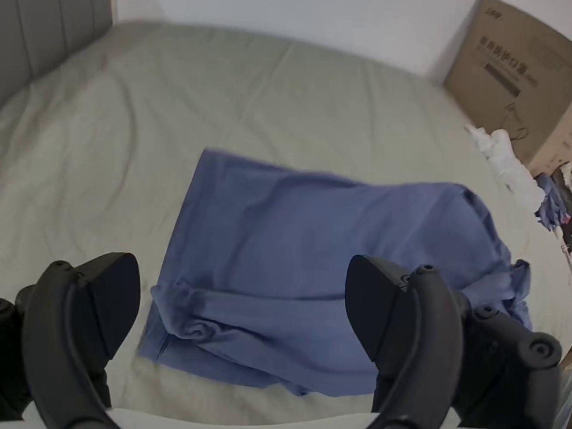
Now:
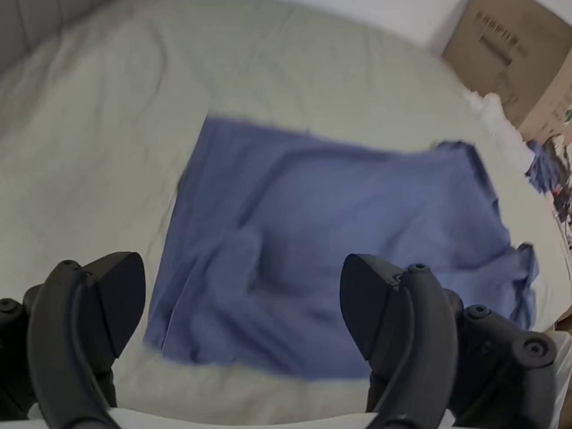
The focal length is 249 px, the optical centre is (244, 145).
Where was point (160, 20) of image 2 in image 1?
[135, 73]
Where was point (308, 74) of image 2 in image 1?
[304, 142]
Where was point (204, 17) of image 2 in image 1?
[184, 67]
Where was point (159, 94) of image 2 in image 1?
[126, 186]
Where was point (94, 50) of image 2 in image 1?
[60, 116]
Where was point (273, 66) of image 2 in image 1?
[263, 135]
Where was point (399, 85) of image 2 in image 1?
[406, 138]
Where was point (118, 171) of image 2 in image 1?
hidden
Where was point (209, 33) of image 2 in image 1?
[188, 90]
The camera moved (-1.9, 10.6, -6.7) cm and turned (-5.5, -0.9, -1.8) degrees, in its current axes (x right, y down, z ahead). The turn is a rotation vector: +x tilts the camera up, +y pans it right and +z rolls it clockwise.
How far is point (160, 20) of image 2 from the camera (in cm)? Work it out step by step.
Same point in image 1: (135, 73)
Lens distortion: too large to triangulate
Depth by eye ≈ 59.8 cm
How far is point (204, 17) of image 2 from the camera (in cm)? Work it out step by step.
Same point in image 1: (184, 67)
Lens distortion: too large to triangulate
Depth by eye ≈ 63.9 cm
